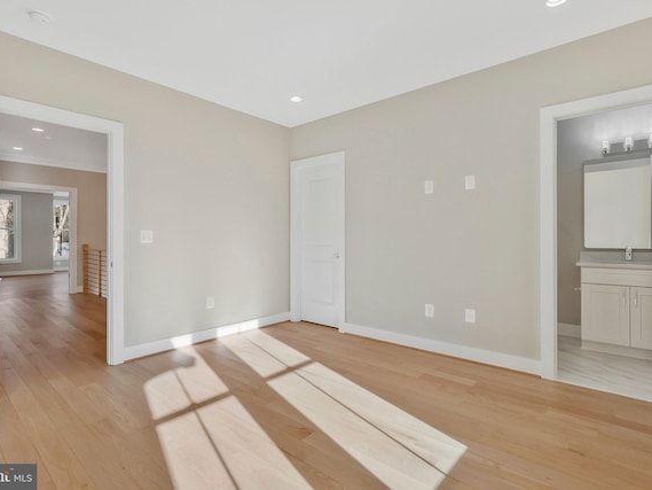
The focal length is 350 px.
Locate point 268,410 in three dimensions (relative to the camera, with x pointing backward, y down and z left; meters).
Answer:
(-2.36, 1.11, 0.38)

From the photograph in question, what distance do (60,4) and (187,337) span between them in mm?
2957

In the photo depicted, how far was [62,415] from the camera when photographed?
7.47ft

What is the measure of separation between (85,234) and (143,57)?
6.33 meters

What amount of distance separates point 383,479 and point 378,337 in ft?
7.64

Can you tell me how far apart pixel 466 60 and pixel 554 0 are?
0.81 m

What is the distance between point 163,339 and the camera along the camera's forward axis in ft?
11.7

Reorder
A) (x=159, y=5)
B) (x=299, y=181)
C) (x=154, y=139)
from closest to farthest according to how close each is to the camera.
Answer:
(x=159, y=5), (x=154, y=139), (x=299, y=181)

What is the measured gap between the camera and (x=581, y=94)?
9.01 ft

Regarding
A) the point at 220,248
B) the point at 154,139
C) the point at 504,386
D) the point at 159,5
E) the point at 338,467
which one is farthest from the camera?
the point at 220,248

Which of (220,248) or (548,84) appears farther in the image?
(220,248)

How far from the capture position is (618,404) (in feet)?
8.03

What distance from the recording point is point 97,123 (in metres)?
3.09

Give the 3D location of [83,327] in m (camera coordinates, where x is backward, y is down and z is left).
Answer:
(-4.55, 1.07, 3.14)

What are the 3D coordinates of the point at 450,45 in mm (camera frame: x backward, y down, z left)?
(-2807, -1579, -988)

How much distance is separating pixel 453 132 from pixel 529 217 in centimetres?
107

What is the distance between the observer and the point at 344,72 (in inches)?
128

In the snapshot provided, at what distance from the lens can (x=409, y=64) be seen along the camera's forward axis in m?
3.12

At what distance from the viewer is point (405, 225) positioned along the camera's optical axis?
12.3 ft

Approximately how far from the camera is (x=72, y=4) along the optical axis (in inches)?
91.0

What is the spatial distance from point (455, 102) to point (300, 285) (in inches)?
114

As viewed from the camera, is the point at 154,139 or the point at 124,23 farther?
the point at 154,139

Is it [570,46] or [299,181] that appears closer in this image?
[570,46]
